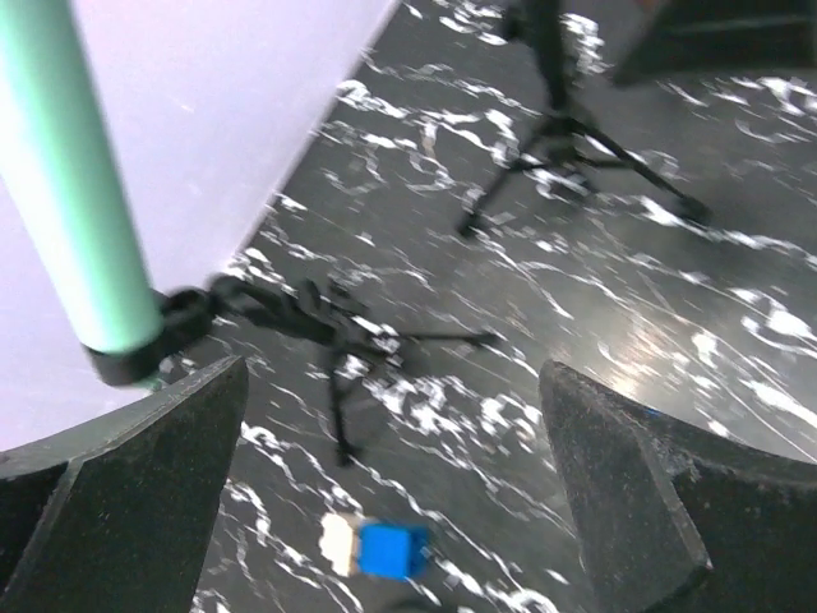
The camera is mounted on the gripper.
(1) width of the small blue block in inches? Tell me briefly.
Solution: Probably around 1.8 in.
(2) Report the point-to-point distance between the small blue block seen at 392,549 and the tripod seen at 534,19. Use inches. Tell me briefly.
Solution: approx 13.4 in
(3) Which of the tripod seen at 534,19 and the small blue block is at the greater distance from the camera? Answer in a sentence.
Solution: The small blue block is the more distant one.
